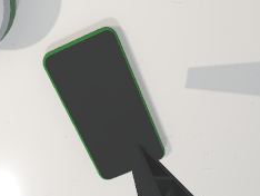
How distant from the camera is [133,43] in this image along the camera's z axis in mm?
259

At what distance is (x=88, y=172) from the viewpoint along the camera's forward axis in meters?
0.30

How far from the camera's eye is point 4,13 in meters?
0.19

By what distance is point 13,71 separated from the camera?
0.24 metres

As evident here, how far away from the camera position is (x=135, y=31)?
0.26 metres

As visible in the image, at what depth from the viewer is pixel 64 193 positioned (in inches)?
12.09

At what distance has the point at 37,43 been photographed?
9.39 inches
